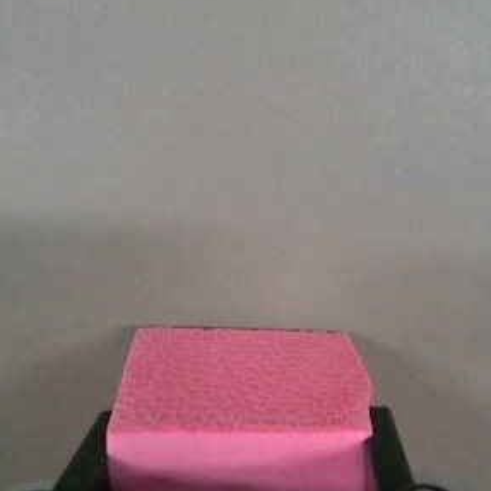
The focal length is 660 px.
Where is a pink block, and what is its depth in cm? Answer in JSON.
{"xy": [238, 431], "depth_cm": 13.3}
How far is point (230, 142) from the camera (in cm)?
19.3
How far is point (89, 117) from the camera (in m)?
0.192
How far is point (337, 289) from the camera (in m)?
0.196
